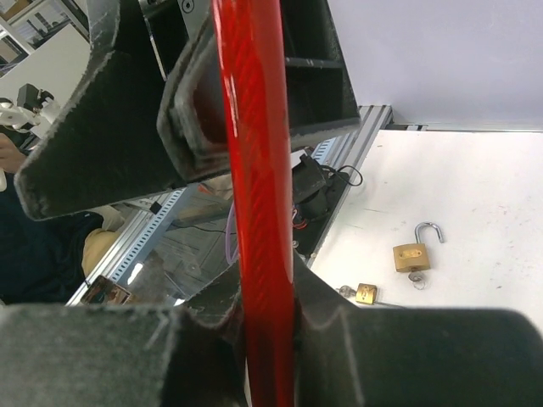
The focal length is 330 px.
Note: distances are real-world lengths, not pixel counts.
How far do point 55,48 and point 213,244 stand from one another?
1.996 metres

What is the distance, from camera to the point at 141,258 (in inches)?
33.06

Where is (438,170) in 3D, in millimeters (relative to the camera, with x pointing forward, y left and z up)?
(591, -298, 65)

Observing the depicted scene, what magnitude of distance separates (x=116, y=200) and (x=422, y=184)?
0.579 m

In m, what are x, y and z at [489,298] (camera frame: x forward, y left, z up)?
(0.435, -0.289, -0.124)

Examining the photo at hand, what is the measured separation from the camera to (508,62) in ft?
1.829

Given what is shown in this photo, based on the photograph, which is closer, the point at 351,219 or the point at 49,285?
the point at 351,219

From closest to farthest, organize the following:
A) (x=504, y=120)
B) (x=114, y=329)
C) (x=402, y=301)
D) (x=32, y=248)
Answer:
(x=114, y=329), (x=402, y=301), (x=504, y=120), (x=32, y=248)

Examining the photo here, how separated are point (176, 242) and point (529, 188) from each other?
830mm

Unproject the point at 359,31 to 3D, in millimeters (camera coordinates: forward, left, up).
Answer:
(645, -170, 343)

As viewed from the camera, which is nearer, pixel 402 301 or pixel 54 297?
pixel 402 301

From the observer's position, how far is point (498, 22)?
1.701 ft

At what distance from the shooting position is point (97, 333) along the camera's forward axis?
33mm

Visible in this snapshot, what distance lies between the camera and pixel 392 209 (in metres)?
0.583

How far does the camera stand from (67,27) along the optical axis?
82.47 inches

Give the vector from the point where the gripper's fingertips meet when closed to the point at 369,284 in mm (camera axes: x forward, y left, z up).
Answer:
(359, -151, -104)

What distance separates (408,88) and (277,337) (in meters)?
0.736

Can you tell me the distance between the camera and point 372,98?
2.502 feet

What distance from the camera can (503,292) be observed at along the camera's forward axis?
0.433m

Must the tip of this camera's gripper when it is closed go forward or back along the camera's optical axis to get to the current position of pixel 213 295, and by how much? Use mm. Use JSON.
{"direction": "back", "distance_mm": 67}

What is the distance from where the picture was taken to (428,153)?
62.4cm

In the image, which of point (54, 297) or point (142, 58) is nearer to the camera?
point (142, 58)

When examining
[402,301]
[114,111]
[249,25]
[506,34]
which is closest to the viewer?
[249,25]

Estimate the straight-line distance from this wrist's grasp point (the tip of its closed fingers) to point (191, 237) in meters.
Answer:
0.840

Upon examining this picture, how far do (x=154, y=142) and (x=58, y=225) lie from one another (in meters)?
1.206

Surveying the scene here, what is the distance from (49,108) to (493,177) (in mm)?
942

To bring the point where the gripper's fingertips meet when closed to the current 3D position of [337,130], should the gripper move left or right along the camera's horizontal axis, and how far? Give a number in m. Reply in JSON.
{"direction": "right", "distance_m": 0.024}
